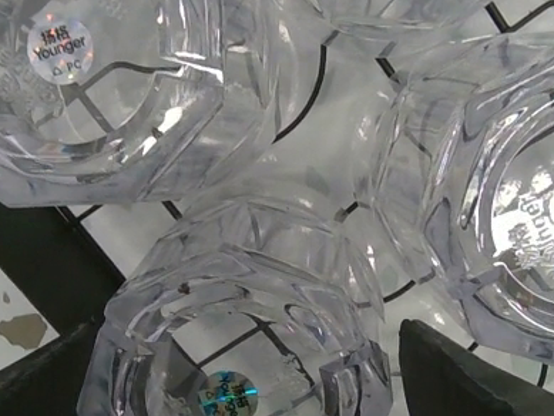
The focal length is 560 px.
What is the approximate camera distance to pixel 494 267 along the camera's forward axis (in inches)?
4.31

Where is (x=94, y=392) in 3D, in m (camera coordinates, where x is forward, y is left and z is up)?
(0.121, 0.040, -0.041)

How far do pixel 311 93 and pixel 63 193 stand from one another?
4.74 inches

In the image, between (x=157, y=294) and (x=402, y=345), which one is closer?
(x=157, y=294)

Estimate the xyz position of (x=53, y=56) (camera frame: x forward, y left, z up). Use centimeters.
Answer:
(10.9, 4.3, 2.9)

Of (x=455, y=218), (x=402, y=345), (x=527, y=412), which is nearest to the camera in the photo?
(x=527, y=412)

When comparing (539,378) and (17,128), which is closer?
(17,128)

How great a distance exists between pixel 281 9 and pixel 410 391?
0.142 m

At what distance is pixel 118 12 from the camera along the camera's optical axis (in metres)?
0.107

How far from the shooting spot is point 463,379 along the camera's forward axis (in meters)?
0.098

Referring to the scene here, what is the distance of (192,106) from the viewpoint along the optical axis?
0.111 meters

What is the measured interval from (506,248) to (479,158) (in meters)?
0.019

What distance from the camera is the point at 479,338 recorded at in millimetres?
111

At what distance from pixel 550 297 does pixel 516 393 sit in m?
0.028

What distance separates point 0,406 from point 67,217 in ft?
0.409

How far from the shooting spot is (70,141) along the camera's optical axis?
0.112 metres

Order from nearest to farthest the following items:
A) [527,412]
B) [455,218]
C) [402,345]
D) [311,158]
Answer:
[527,412] < [455,218] < [402,345] < [311,158]

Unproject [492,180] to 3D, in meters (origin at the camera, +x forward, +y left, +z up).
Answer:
(0.106, -0.041, 0.005)

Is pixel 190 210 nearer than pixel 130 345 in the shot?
No

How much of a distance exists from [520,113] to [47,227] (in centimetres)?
15.6

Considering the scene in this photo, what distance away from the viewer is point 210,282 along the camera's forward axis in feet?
0.407

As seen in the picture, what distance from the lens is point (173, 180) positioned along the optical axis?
0.122 metres

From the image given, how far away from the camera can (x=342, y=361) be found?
4.82 inches
